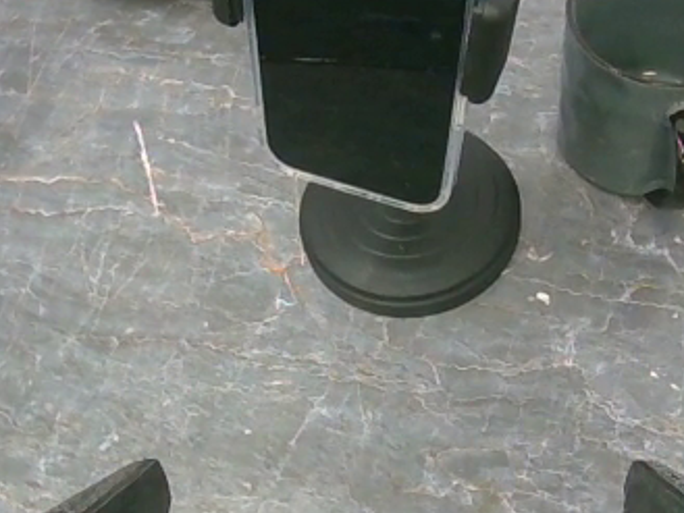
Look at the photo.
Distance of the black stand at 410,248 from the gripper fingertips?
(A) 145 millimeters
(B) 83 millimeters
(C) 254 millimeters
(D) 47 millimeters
(C)
